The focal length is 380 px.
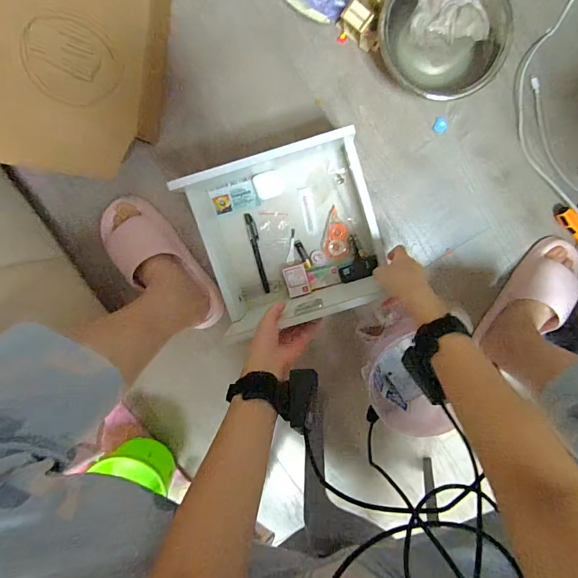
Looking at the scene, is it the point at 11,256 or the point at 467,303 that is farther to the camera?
the point at 467,303

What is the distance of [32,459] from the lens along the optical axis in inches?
14.15

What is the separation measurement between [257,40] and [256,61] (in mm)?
33

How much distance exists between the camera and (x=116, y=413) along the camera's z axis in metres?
0.784

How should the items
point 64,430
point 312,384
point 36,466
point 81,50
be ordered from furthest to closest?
point 81,50
point 312,384
point 64,430
point 36,466

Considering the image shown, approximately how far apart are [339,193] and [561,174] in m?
0.399

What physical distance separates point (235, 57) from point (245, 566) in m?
0.687

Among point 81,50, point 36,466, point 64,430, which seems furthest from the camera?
point 81,50

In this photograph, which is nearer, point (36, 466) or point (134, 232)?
point (36, 466)

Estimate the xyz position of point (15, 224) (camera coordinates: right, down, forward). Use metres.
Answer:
(-0.411, -0.104, 0.639)

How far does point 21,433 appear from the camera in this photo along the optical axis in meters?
0.359

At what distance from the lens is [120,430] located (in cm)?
79.8

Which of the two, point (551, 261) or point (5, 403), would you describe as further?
point (551, 261)

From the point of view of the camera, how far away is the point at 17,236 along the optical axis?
2.091 ft

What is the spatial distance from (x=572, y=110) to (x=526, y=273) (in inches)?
11.50

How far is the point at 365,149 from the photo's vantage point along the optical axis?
638 mm

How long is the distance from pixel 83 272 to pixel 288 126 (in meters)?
0.431

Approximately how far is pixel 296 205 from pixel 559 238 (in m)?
0.474

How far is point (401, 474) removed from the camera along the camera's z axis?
0.734 metres

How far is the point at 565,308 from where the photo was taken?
1.957 feet

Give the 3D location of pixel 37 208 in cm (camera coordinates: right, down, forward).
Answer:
(-40.5, -13.7, 68.0)

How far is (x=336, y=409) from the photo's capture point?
75.8 centimetres

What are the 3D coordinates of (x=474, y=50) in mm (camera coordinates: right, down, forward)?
(303, -388, 551)
